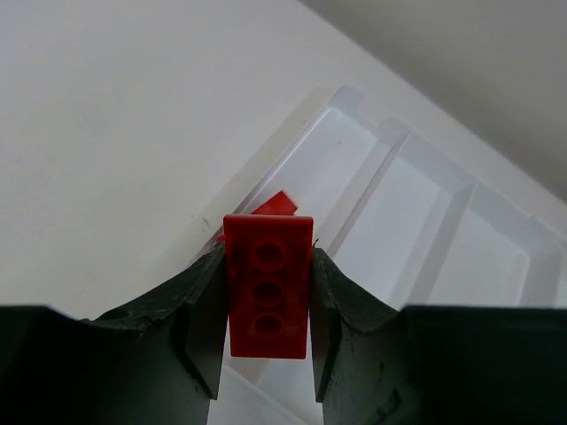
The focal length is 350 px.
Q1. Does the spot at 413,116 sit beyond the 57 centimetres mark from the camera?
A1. no

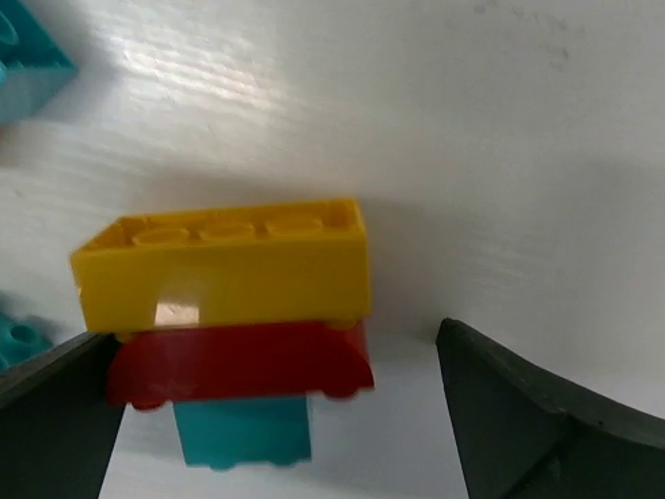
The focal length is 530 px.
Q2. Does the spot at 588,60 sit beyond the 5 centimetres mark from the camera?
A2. yes

